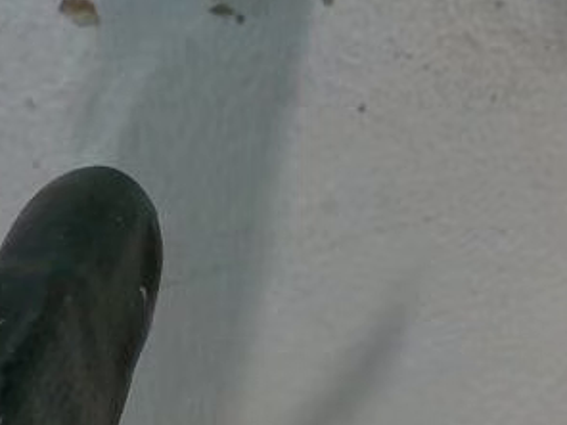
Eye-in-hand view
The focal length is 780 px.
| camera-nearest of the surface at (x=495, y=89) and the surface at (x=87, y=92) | The surface at (x=87, y=92) |
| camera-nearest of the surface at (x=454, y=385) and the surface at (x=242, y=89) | The surface at (x=242, y=89) |
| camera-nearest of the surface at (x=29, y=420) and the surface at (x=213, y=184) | The surface at (x=29, y=420) |
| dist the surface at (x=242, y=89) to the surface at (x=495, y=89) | 8.0 centimetres |
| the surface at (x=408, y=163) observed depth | 23.7 centimetres |
